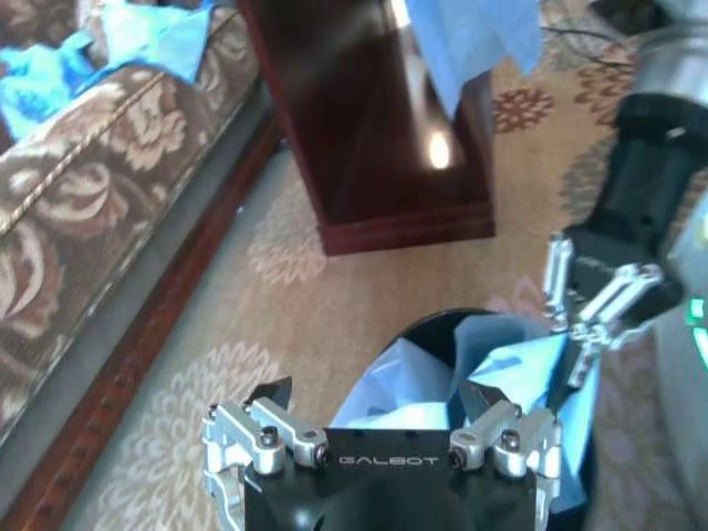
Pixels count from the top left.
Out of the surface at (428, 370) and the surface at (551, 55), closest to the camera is the surface at (428, 370).
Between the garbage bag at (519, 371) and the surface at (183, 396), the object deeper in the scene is the surface at (183, 396).
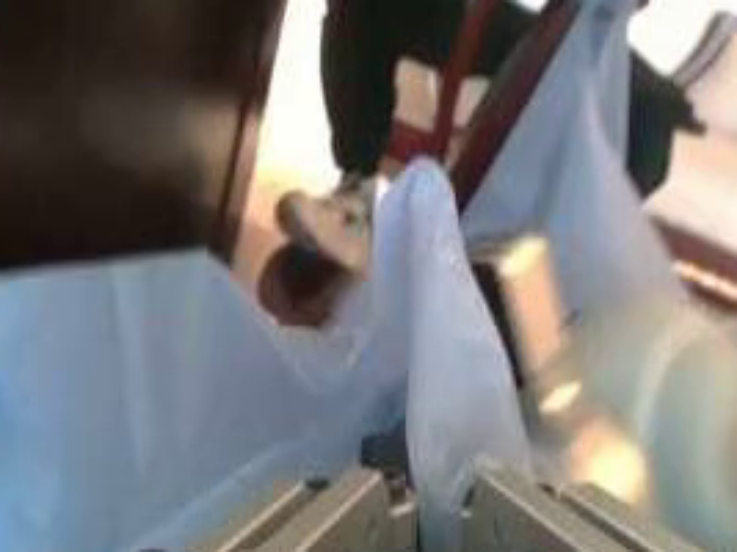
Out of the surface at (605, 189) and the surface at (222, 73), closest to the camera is the surface at (605, 189).
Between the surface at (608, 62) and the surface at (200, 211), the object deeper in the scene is the surface at (200, 211).
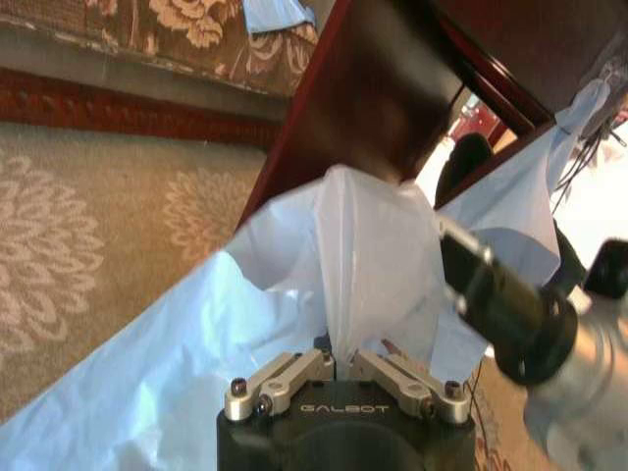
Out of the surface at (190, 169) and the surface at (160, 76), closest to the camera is the surface at (160, 76).
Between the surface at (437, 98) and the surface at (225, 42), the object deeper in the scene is the surface at (437, 98).
